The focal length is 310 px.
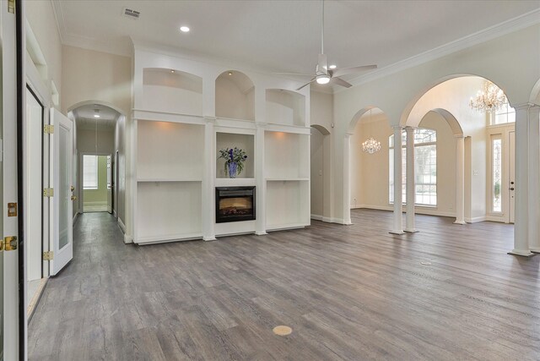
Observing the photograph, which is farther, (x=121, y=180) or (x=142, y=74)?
(x=121, y=180)

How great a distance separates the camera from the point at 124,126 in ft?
21.5

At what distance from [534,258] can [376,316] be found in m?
3.70

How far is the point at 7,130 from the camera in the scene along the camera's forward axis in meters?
1.48

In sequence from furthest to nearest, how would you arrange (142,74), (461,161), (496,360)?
(461,161), (142,74), (496,360)

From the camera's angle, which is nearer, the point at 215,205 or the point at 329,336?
the point at 329,336

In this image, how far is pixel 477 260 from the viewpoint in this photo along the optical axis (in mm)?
4609

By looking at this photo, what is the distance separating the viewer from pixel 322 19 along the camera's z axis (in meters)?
4.61

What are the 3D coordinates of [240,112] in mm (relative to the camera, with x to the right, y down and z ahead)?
(-673, -1561, 7148)

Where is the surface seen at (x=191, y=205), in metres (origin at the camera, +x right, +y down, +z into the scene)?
(-1.61, 0.52, 6.37)

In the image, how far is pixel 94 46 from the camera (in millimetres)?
5578

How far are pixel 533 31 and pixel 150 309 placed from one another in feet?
21.0

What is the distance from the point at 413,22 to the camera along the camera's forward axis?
16.3ft

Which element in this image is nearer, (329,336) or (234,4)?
(329,336)

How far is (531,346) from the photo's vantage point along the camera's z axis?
225cm

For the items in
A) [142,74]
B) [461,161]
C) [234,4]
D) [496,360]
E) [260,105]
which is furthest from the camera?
[461,161]

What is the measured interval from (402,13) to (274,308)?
4556 millimetres

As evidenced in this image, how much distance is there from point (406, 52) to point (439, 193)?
5793 mm

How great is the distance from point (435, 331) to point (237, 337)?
1579 mm

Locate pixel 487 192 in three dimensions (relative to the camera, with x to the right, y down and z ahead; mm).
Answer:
(6332, 344, 9008)

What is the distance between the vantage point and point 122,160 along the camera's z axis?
7.73 metres

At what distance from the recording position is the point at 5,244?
4.86 ft

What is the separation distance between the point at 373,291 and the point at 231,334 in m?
1.69
